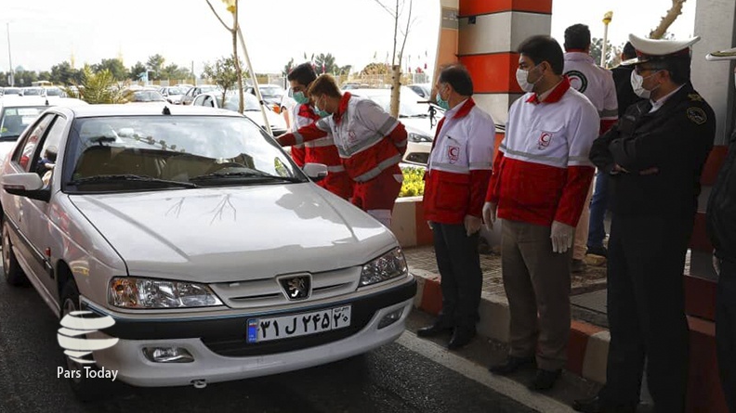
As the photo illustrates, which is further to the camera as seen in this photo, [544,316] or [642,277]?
[544,316]

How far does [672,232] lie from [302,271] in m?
1.68

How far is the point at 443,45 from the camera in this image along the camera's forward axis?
21.3 ft

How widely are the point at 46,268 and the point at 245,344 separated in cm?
158

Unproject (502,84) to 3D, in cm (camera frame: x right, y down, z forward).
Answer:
(117, -106, 620)

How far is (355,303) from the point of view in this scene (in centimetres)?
349

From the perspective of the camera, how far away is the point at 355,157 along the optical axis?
5207 mm

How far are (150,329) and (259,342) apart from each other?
0.48 metres

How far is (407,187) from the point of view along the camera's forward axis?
24.9 feet

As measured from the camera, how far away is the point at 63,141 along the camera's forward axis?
14.4 ft

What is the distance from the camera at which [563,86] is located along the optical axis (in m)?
3.73

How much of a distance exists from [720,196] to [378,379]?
2.04 metres

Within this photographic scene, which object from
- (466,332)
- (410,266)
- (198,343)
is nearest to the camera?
(198,343)

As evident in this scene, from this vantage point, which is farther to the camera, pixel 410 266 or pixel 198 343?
pixel 410 266

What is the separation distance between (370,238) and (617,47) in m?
24.9

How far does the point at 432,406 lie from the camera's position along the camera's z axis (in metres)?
3.66

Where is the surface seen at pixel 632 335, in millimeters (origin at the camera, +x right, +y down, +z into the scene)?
(1273, 622, 3432)

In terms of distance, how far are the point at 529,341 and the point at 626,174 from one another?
4.03 feet

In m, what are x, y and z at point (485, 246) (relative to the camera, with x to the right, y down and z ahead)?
(1.06, 0.36, 6.45)

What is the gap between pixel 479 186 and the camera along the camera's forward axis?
4.33 meters

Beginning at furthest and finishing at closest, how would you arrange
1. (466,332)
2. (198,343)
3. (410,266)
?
(410,266) > (466,332) > (198,343)

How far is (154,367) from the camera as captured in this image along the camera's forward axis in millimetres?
3127

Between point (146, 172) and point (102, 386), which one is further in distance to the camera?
point (146, 172)
